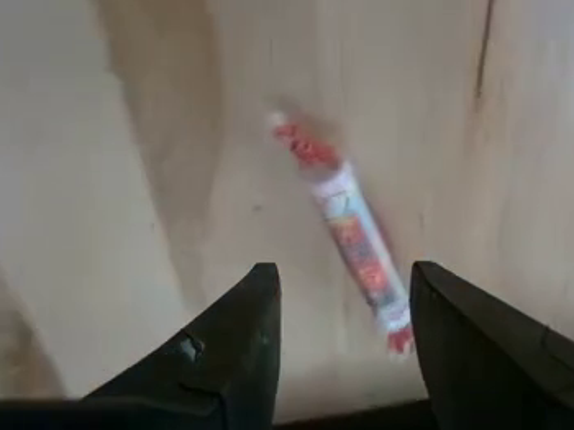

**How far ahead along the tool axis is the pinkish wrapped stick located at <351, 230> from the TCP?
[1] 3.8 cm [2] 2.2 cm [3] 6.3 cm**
[1]

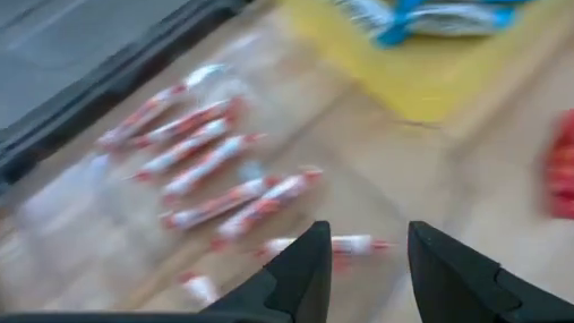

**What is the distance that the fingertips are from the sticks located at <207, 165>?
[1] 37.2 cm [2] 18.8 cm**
[2]

